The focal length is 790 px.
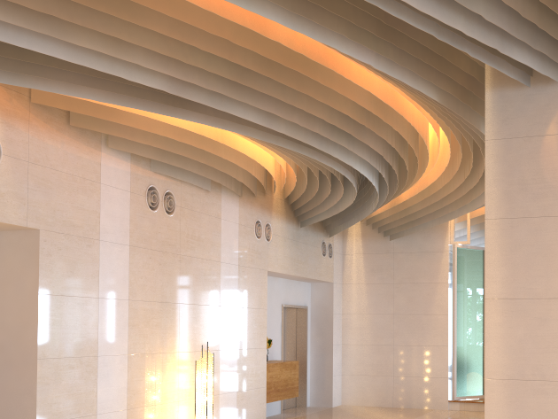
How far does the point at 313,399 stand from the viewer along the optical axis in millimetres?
16145

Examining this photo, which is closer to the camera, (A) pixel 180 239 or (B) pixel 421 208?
(A) pixel 180 239

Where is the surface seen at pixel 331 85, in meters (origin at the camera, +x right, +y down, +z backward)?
(0.48, -1.12, -7.40)

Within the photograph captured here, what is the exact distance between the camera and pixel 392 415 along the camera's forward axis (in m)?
14.6

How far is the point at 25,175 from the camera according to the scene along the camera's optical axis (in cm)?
777

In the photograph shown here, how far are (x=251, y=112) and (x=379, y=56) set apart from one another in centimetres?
173

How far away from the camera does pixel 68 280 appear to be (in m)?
8.27

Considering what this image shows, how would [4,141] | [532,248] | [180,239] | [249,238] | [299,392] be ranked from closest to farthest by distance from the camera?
[532,248] → [4,141] → [180,239] → [249,238] → [299,392]

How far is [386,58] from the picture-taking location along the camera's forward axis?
5934 mm

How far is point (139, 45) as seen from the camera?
5.88 m

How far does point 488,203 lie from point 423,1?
1.99 metres

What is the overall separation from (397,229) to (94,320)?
8.55 meters

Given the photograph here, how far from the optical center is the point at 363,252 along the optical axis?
16816 mm

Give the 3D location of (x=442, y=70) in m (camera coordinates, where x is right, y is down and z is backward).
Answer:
(1.29, -1.09, -6.40)

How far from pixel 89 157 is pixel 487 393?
198 inches

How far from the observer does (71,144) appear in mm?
8488

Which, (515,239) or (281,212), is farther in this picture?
(281,212)

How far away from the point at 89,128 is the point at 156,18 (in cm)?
305

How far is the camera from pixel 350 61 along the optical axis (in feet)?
24.4

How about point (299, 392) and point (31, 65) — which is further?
point (299, 392)

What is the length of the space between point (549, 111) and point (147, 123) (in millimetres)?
4566

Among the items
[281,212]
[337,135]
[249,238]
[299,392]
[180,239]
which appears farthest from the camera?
[299,392]

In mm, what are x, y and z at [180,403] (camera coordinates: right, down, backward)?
(-1317, 2573, -10233)
